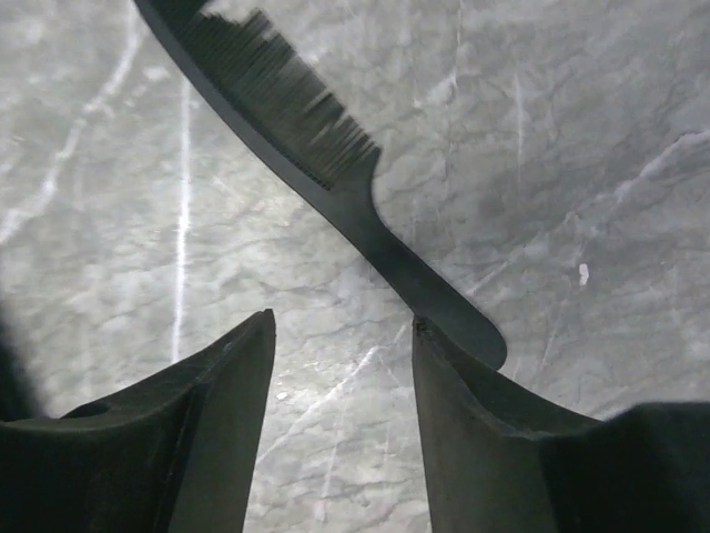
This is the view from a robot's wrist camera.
In the actual world, the point at x=129, y=275 is how far from the comb at pixel x=301, y=122?
A. 4.5 cm
B. 2.1 cm
C. 1.0 cm
D. 9.7 cm
D. 9.7 cm
whether the point at x=129, y=275 is farther from the viewer than the point at x=574, y=162
A. No
B. Yes
B. Yes
Camera-to-point at x=308, y=274 range?
A. 10.7 cm
B. 6.0 cm
C. 19.0 cm
C. 19.0 cm
Measure the straight-line distance from the point at x=679, y=181 to the point at x=414, y=217.
A. 14.2 cm
B. 33.5 cm
C. 9.2 cm
D. 21.8 cm
C. 9.2 cm
What is the depth value of the comb at pixel x=301, y=122?
A. 4.5 cm
B. 17.6 cm
C. 2.2 cm
D. 8.9 cm
B. 17.6 cm
Verify: the point at x=414, y=456 has smaller depth from the camera than the point at x=679, y=181.
A. Yes
B. No
B. No
